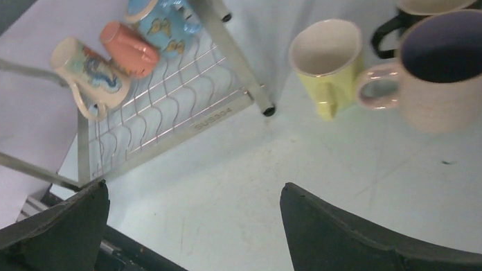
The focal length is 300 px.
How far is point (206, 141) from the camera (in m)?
0.55
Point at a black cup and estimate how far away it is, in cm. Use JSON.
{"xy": [405, 19], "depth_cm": 32.9}
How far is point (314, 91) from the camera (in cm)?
38.2
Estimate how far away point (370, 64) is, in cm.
43.2
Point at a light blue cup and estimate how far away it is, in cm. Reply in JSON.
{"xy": [154, 18], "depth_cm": 51.8}
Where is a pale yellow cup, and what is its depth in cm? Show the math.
Pixel: (325, 57)
Edges: (312, 25), (354, 101)
Apparent size = √((354 − 312)² + (101 − 25)²) = 87 px
Actual size ≈ 11.5 cm
Distance from the camera = focal length × actual size ÷ apparent size = 300 × 11.5 ÷ 87 = 39.7 cm
